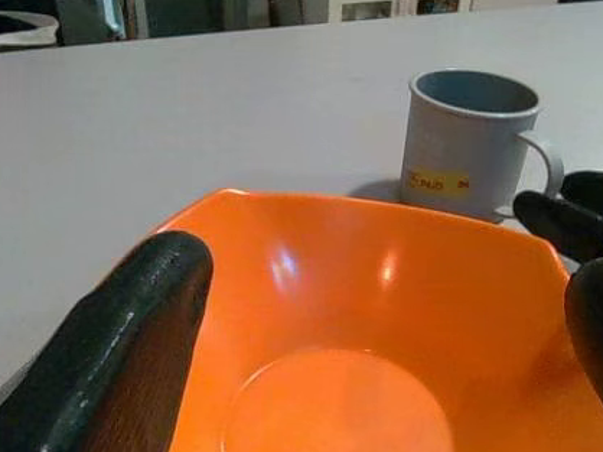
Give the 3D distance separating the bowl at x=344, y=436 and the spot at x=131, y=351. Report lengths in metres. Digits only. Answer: 0.169
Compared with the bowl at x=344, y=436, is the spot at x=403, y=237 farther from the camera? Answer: Yes
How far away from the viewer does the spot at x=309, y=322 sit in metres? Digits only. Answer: 0.255
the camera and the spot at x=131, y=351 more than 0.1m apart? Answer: No
